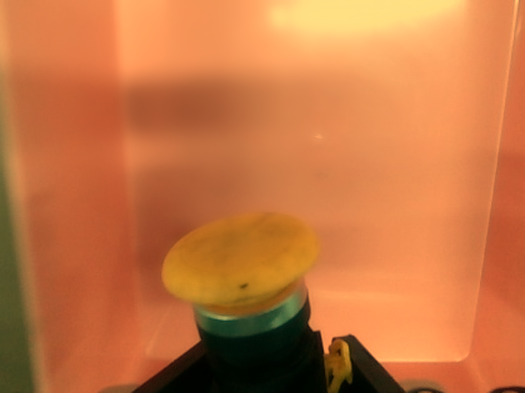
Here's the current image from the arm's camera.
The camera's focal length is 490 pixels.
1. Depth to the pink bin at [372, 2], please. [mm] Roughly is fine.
Roughly 250 mm from the viewpoint.
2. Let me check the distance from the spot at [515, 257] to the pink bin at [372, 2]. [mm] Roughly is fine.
The distance is about 159 mm.
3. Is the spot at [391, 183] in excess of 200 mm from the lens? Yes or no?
yes
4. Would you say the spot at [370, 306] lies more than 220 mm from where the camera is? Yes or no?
yes
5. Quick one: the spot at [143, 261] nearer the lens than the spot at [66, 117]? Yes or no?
no
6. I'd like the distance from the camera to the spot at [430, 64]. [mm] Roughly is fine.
Roughly 258 mm from the viewpoint.
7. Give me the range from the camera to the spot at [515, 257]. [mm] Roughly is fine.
254 mm from the camera.
